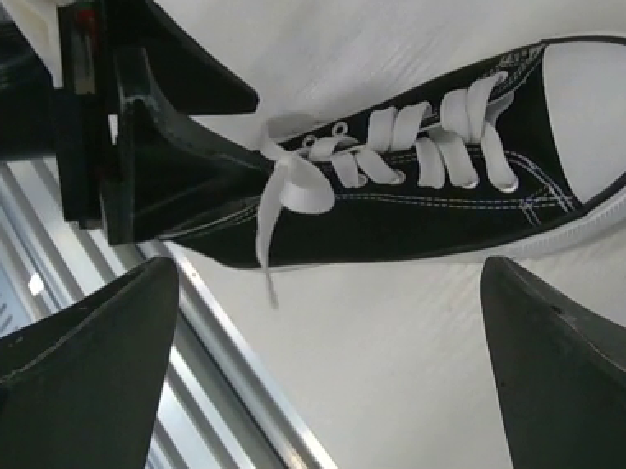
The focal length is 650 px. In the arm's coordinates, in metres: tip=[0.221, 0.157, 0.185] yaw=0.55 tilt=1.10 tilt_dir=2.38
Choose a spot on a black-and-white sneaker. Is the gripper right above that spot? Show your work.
Black-and-white sneaker: pixel (526, 152)
Going straight down, the gripper lands at: (499, 280)
Error right in the picture ≈ 0.023 m
Error up in the picture ≈ 0.051 m
Picture right, in the arm's axes = (cos(yaw), sin(yaw)) = (cos(0.55), sin(0.55)) = (0.853, 0.523)
Picture up, in the arm's axes = (-sin(yaw), cos(yaw)) = (-0.523, 0.853)
Move = error right × picture right + error up × picture up = 0.023 × (0.853, 0.523) + 0.051 × (-0.523, 0.853) = (-0.007, 0.056) m
New position = tip + move = (0.221, 0.157) + (-0.007, 0.056) = (0.214, 0.213) m
Length of the move = √((-0.007)² + 0.056²) = 0.056 m
Lined up (within 0.02 m)? 0.056 ≥ 0.02, so no
